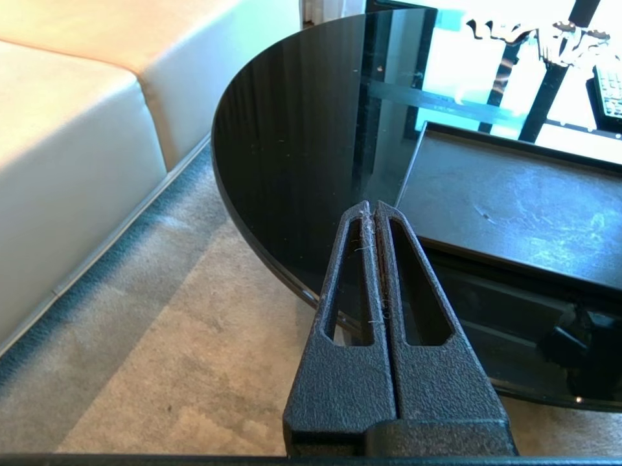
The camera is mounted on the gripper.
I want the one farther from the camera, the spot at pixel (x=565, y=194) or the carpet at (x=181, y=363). The carpet at (x=181, y=363).
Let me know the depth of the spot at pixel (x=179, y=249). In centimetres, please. 106.1 cm.
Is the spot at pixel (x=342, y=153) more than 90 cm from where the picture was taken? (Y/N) N.
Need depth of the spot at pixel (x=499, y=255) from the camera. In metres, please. 0.473 m.
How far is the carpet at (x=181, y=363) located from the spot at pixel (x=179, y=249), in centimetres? 30.6 cm.
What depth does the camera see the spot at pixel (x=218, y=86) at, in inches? 43.9 in.
